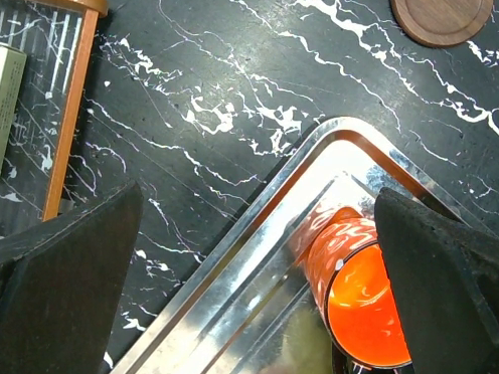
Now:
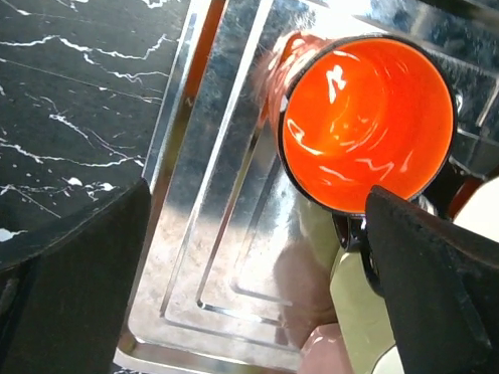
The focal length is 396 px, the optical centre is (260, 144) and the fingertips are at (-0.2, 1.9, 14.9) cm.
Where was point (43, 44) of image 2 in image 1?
[170, 150]
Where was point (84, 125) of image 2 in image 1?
[170, 214]
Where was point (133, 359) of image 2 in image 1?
out of view
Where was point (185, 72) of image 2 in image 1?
[262, 207]
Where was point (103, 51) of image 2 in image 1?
[208, 170]
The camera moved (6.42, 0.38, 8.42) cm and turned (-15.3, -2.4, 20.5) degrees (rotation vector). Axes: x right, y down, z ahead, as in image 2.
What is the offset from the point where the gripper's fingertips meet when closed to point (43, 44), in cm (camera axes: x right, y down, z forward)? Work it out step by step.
Same point in image 1: (170, 150)
Lens distortion: small
Without the rotation = (170, 150) rotated by (15.3, 2.4, -20.5) degrees = (174, 74)
Disparity in x = 174 - 43 = 131 px
Pixels from centre = 174 - 260 = -86 px
Depth = (focal length × move right - pixels from centre × move ahead) / disparity = (396 × 6.42 - (-86) × 8.42) / 131 = (2542.32 - (-724.12)) / 131 = 3266.44 / 131 = 24.9 cm
Right of the camera ≈ -13.8 cm
Down from the camera ≈ -6.4 cm
Offset = (right, down, depth) - fingertips = (-13.8, -6.4, 24.9) - (-0.2, 1.9, 14.9) = (-13.6, -8.3, 10.0) cm
Would the fingertips close on that exact spot? no
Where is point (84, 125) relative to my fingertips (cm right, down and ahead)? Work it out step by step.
Same point in image 1: (170, 214)
Lens distortion: small
Without the rotation = (170, 214) rotated by (15.3, 2.4, -20.5) degrees = (199, 133)
Disparity in x = 199 - 84 = 115 px
Pixels from centre = 199 - 260 = -61 px
Depth = (focal length × move right - pixels from centre × move ahead) / disparity = (396 × 6.42 - (-61) × 8.42) / 115 = (2542.32 - (-513.62)) / 115 = 3055.94 / 115 = 26.6 cm
Right of the camera = (x - centre x) × depth / focal length = (84 - 260) × 26.6 / 396 = -11.8 cm
Down from the camera = (y - centre y) × depth / focal length = (125 - 144) × 26.6 / 396 = -1.3 cm
Offset = (right, down, depth) - fingertips = (-11.8, -1.3, 26.6) - (-0.2, 1.9, 14.9) = (-11.6, -3.2, 11.7) cm
Would the fingertips close on that exact spot? no
